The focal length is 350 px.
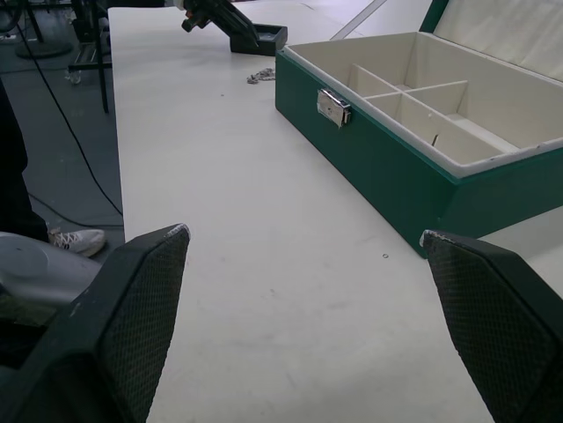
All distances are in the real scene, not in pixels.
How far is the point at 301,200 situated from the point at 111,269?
0.187 m

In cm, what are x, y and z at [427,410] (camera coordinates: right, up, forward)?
(6.2, -8.2, 14.2)

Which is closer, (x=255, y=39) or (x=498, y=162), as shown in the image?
(x=498, y=162)

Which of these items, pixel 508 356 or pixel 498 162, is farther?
pixel 498 162

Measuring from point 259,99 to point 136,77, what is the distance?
165 millimetres

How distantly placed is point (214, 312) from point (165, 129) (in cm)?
21.0

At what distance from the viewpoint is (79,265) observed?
43.1 centimetres

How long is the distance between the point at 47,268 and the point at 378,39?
0.442m

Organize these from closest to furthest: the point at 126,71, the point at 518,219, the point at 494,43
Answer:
the point at 518,219 → the point at 494,43 → the point at 126,71

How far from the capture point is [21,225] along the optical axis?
0.902 metres

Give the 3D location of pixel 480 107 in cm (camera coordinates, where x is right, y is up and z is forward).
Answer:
(19.3, 10.1, 32.3)

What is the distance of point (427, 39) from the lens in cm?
36.3

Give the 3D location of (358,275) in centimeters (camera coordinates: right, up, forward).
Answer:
(4.5, -3.6, 19.8)

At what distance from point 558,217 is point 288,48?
25.5 centimetres

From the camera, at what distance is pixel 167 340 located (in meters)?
0.081

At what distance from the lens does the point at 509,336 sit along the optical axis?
66 mm

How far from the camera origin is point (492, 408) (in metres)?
0.071

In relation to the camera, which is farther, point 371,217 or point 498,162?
point 371,217

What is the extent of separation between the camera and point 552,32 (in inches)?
11.25

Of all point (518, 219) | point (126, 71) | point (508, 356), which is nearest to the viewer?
point (508, 356)

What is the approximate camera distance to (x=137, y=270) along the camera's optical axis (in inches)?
2.70

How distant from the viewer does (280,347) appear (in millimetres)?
164

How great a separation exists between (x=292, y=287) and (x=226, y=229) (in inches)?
2.44
